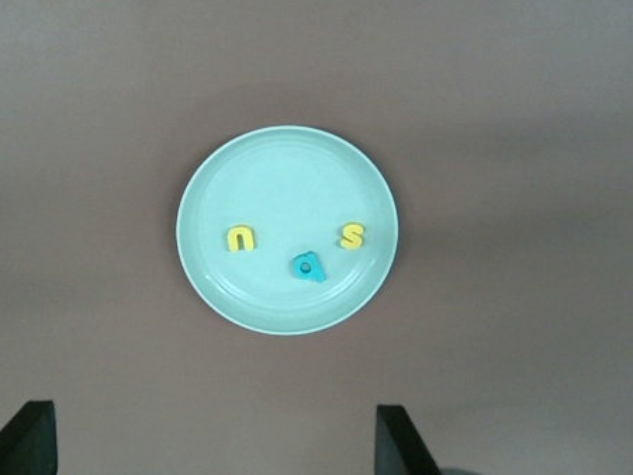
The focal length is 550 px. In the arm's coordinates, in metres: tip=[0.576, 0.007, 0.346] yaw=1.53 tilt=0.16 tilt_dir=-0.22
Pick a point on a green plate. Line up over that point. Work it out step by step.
Green plate: at (224, 181)
Spot straight below the gripper: (251, 182)
Error right in the picture ≈ -0.024 m
Error up in the picture ≈ 0.001 m
Picture right, in the arm's axes = (cos(yaw), sin(yaw)) = (cos(1.53), sin(1.53)) = (0.041, 0.999)
Picture up, in the arm's axes = (-sin(yaw), cos(yaw)) = (-0.999, 0.041)
Move = error right · picture right + error up · picture up = -0.024 · (0.041, 0.999) + 0.001 · (-0.999, 0.041) = (-0.002, -0.024) m
Goal = tip + move = (0.576, 0.007) + (-0.002, -0.024) = (0.574, -0.017) m
Length of the move = √((-0.002)² + (-0.024)²) = 0.024 m
Lined up before moving (within 0.02 m)? 0.024 ≥ 0.02, so no
